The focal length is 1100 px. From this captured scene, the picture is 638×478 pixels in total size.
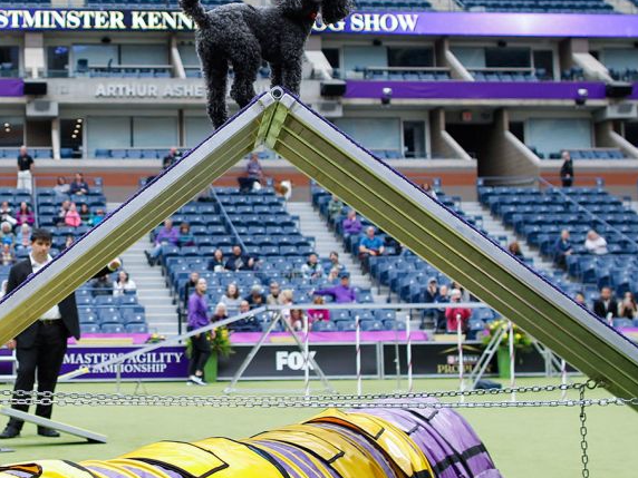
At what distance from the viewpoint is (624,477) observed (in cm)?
826

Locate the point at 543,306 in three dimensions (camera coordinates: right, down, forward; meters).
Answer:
(0.85, 0.26, 4.36)

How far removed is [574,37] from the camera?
3406 cm

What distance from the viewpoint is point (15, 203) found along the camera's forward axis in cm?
2612

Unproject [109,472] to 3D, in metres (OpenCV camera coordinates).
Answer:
(-0.72, 0.80, 3.73)

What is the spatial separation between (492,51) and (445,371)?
19.9 metres

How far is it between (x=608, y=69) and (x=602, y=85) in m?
2.50

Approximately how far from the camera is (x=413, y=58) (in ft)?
115

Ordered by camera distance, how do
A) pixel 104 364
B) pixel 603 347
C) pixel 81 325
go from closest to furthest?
pixel 603 347 < pixel 104 364 < pixel 81 325

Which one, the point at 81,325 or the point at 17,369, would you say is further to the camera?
the point at 81,325

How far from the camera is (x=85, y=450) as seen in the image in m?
9.03

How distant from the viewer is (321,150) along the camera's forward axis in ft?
15.8

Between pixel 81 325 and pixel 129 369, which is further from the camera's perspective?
pixel 81 325

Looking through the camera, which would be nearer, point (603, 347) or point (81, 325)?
point (603, 347)

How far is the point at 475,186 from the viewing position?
31.0 m

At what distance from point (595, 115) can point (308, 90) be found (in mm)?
9394

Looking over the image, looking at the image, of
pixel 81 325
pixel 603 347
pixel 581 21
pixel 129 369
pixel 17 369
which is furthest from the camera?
pixel 581 21

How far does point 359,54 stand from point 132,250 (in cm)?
1259

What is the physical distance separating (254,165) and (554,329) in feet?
70.3

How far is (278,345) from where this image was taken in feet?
58.1

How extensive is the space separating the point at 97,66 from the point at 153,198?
28544 mm

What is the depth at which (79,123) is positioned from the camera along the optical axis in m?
31.8

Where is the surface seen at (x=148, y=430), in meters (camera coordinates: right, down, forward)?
(-1.71, 1.91, 10.93)
